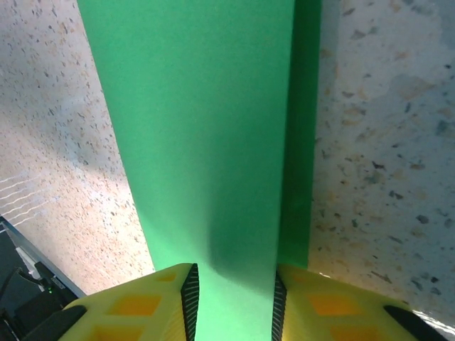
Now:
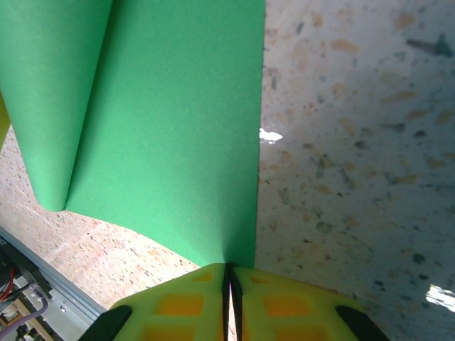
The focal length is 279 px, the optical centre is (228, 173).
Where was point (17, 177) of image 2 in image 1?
[98, 249]
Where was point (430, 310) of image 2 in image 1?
out of view
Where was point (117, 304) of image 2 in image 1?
on the gripper
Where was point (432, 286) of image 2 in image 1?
out of view
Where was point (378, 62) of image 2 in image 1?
[359, 274]
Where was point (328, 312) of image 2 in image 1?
on the gripper
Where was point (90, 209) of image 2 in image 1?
hidden
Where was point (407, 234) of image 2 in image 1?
out of view
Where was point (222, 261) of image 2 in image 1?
on the gripper
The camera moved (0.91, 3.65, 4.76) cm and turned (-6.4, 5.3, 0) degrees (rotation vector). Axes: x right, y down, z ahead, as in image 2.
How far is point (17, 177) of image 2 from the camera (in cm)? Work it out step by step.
Same point in image 1: (98, 249)
Lens distortion: small
With the camera's turn undone = (98, 249) rotated by (6.4, -5.3, 0) degrees = (69, 219)
Disparity in x = 69 - 17 = 52 px
Pixels from centre = 69 - 228 = -159 px
Depth = (focal length * move right - pixels from centre * move ahead) / disparity = (279 * 0.91 - (-159) * 4.76) / 52 = (253.89 - (-756.84)) / 52 = 1010.73 / 52 = 19.4 cm
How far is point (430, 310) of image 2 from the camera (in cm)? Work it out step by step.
Same point in image 1: out of view, so can't triangulate
Depth by eye: about 5.7 cm
